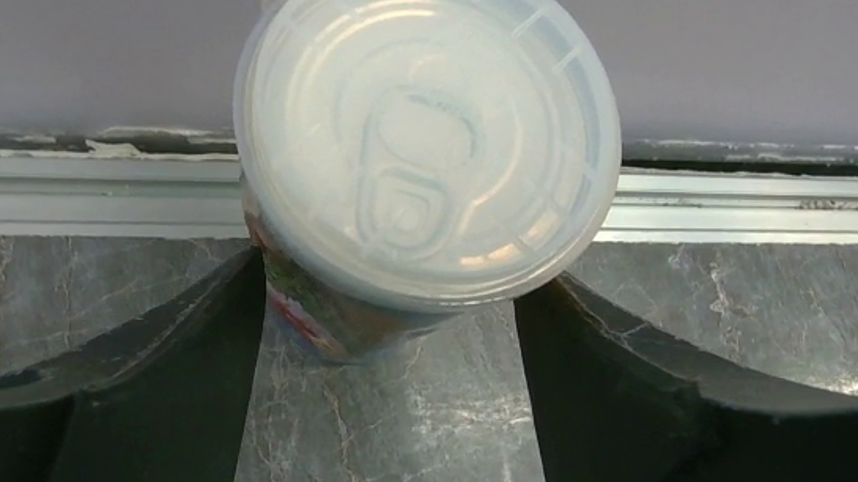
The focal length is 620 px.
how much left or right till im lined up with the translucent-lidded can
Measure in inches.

Right 0.3 inches

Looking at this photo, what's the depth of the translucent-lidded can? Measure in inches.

3.7 inches

